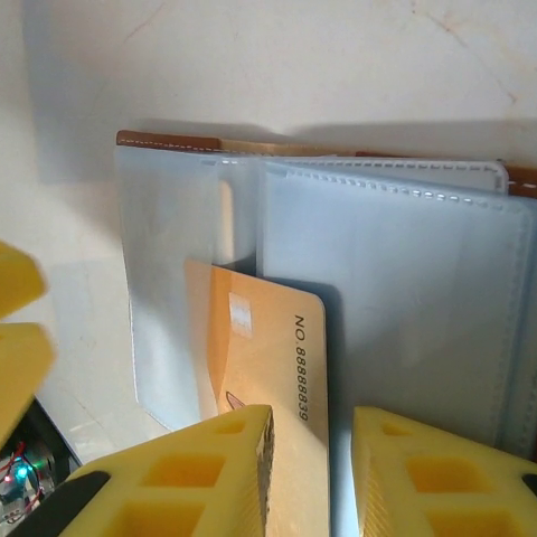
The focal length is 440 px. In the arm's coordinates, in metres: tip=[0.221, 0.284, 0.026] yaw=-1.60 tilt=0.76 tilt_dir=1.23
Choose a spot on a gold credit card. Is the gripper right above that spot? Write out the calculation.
Gold credit card: pixel (271, 346)
Spot straight below the gripper: (321, 421)
Offset right in the image ≈ -0.016 m
Offset up in the image ≈ 0.013 m
Image right, in the arm's axes = (cos(yaw), sin(yaw)) = (cos(-1.60), sin(-1.60)) = (-0.029, -1.000)
Image up, in the arm's axes = (-sin(yaw), cos(yaw)) = (1.000, -0.029)
Move = offset right × image right + offset up × image up = -0.016 × (-0.029, -1.000) + 0.013 × (1.000, -0.029) = (0.013, 0.016) m
Target = tip + move = (0.221, 0.284) + (0.013, 0.016) = (0.234, 0.300) m
Distance to move = √(0.013² + 0.016²) = 0.021 m
Lined up (within 0.02 m)? 0.021 ≥ 0.02, so no
